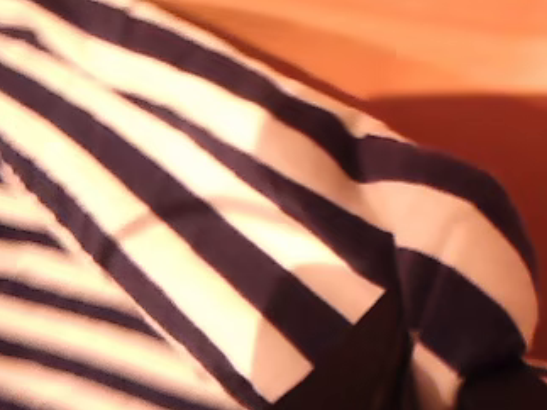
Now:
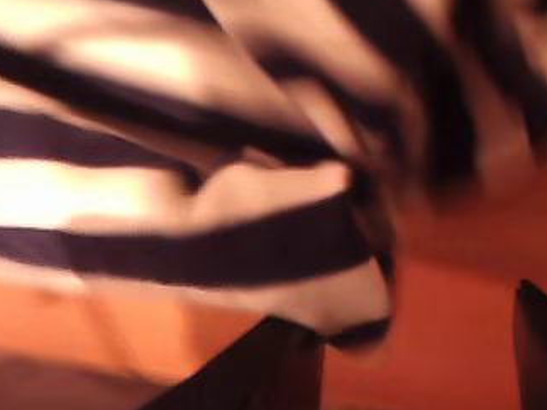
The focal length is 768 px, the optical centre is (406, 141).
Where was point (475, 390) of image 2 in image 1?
out of view
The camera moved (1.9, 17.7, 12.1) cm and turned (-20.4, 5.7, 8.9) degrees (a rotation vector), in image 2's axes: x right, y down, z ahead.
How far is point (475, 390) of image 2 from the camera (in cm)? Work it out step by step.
In image 1: out of view, so can't triangulate
Depth by eye ≈ 18.7 cm
